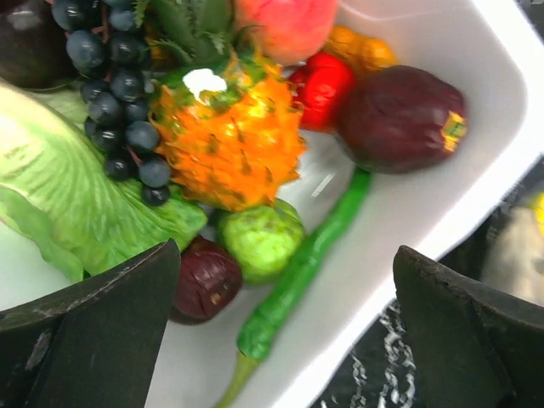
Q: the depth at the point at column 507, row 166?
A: From the viewpoint of this photo, the point at column 507, row 166 is 19.9 centimeters away.
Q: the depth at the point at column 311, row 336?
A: From the viewpoint of this photo, the point at column 311, row 336 is 22.1 centimeters away.
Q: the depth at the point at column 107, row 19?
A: From the viewpoint of this photo, the point at column 107, row 19 is 19.9 centimeters away.
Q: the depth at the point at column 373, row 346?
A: From the viewpoint of this photo, the point at column 373, row 346 is 37.6 centimeters away.
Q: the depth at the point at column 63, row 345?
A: From the viewpoint of this photo, the point at column 63, row 345 is 7.7 centimeters away.
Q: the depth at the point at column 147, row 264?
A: From the viewpoint of this photo, the point at column 147, row 264 is 12.0 centimeters away.
